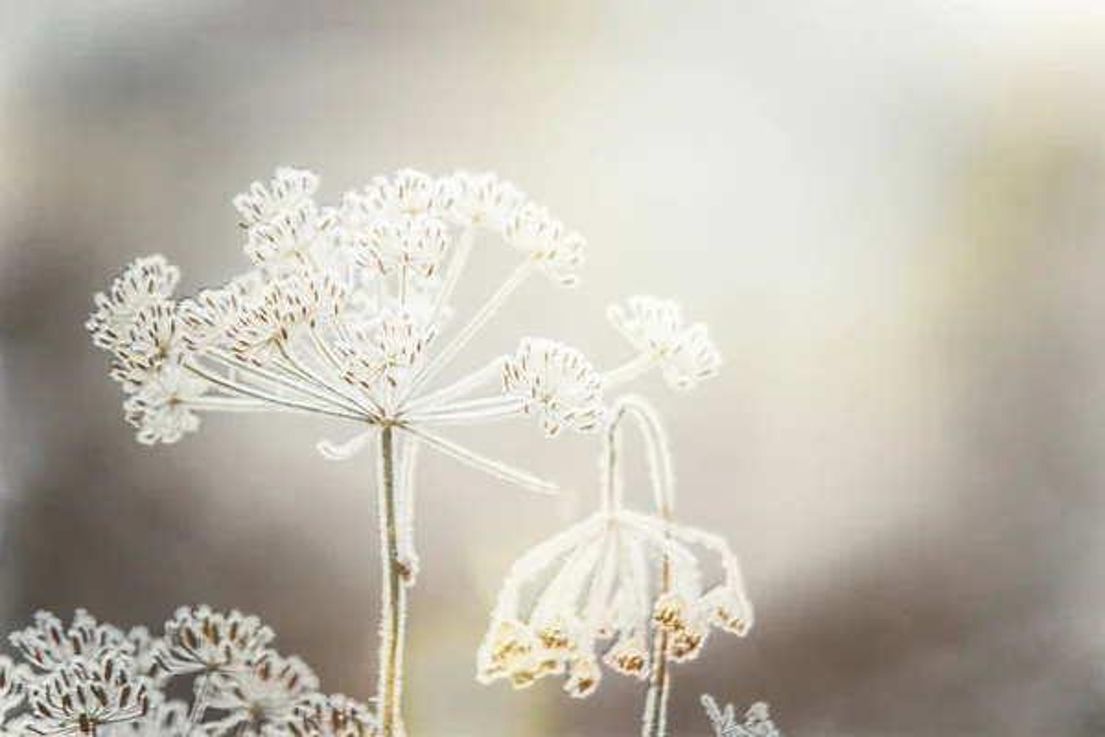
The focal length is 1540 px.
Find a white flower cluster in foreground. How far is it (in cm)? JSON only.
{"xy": [369, 317], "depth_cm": 19.6}
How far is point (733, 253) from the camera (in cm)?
20.4
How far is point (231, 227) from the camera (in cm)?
20.0
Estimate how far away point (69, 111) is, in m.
0.200
